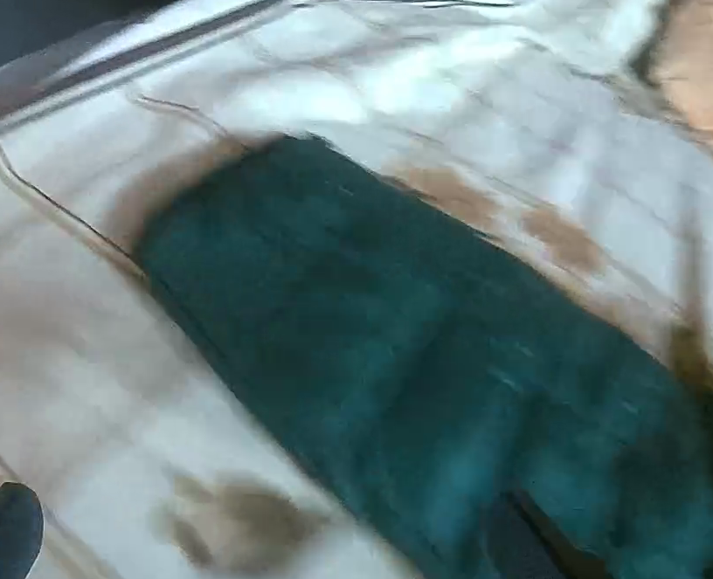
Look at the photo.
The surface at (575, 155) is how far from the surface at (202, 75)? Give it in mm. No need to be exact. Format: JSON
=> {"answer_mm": 267}
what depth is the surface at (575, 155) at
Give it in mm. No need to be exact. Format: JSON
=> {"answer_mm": 374}
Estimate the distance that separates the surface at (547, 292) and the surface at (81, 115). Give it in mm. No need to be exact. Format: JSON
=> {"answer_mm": 252}
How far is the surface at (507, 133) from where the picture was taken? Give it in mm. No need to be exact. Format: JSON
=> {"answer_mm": 360}
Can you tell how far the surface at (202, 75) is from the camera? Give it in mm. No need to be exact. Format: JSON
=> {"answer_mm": 300}
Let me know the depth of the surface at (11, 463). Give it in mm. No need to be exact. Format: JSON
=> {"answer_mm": 139}
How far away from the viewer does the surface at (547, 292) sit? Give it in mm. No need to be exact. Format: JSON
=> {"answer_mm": 225}
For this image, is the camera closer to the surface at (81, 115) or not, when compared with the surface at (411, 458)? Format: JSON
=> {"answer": false}
